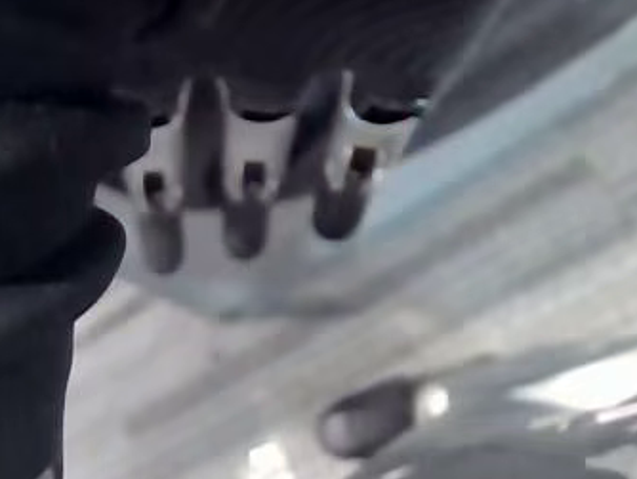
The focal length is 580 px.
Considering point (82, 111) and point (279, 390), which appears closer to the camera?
point (82, 111)

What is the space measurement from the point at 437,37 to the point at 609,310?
0.534m

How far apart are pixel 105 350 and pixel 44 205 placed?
24.62 inches

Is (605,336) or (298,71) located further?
(605,336)

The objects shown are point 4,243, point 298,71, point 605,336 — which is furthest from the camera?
point 605,336

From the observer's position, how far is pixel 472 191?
58.0 cm

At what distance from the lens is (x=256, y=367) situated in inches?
23.36

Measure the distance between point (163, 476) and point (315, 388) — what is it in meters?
0.198

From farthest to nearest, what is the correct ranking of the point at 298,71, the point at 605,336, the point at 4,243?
the point at 605,336
the point at 298,71
the point at 4,243

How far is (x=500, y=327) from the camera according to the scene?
558 mm

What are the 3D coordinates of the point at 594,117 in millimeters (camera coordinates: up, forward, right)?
(101, 579, 232)

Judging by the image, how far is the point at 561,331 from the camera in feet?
1.808

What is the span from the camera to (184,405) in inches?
23.56

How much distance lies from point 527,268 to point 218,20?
21.21 inches

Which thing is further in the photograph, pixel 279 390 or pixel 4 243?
pixel 279 390

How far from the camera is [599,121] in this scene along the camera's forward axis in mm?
578

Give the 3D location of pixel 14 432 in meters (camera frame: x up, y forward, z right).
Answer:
(-0.022, 0.059, -0.035)

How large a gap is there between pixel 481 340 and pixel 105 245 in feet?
1.742

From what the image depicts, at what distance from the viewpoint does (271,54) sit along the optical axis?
73 millimetres

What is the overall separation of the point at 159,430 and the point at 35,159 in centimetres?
60.9

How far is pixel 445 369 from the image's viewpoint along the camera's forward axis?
55.7cm

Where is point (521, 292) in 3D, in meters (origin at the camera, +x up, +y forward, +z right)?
(-0.051, 0.561, 0.178)

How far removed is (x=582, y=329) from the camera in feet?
1.804
